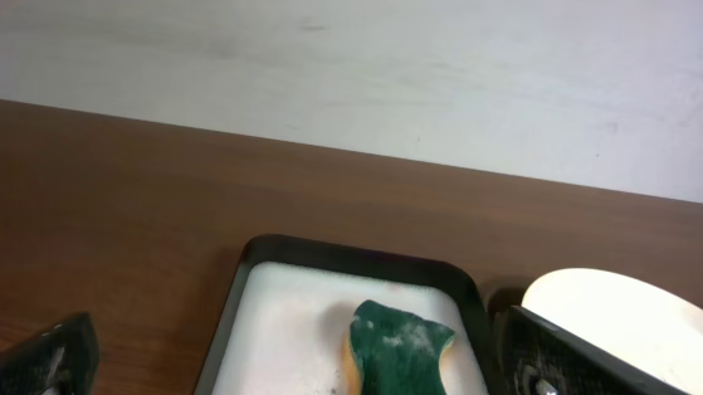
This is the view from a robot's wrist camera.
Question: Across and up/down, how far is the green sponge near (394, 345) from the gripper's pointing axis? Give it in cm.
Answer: It's 6.0 centimeters to the right and 13.6 centimeters down in the gripper's frame.

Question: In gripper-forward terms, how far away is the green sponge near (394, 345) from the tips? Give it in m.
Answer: 0.121 meters in the pointing direction.

